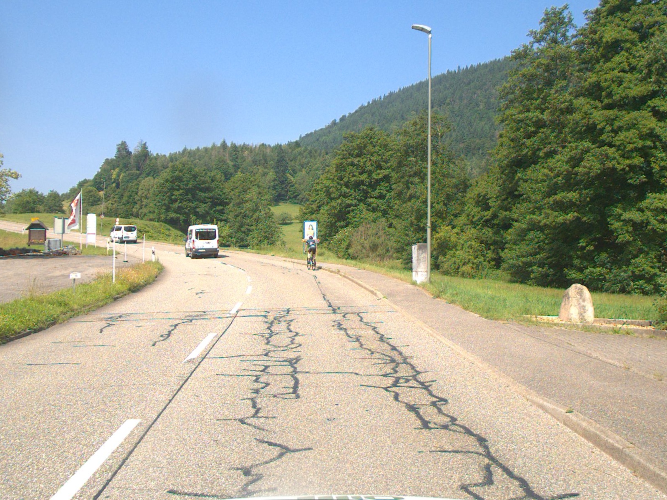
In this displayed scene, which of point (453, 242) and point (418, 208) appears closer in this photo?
point (453, 242)

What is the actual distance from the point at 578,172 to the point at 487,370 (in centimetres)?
3740

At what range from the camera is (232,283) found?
2499 cm

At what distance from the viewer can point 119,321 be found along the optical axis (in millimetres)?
14213

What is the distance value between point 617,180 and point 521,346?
37731 mm

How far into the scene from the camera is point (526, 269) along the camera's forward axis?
51823mm

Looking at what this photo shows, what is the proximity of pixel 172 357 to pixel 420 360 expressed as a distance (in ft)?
11.0

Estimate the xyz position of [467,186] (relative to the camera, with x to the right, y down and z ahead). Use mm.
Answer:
(15098, -6824, 76258)

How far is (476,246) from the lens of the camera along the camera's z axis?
207ft

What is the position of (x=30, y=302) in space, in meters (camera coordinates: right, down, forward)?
(-6.54, 1.09, 14.34)

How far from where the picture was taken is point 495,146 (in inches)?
2265

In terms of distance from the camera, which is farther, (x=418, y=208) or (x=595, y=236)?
(x=418, y=208)

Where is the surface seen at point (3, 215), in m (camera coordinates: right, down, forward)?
(-26.32, -2.63, 52.97)

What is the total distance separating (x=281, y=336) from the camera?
11.0 metres

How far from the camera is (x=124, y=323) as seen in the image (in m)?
13.7

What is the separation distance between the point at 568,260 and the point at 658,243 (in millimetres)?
5778

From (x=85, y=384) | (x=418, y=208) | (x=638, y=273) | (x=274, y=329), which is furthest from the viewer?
(x=418, y=208)

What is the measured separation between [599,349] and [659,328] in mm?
4646

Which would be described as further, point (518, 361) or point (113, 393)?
point (518, 361)

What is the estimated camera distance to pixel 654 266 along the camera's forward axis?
136 ft

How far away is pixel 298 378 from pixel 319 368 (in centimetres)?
49

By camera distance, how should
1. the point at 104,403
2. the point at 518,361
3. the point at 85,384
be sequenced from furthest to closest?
the point at 518,361
the point at 85,384
the point at 104,403

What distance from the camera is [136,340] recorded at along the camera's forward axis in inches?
436
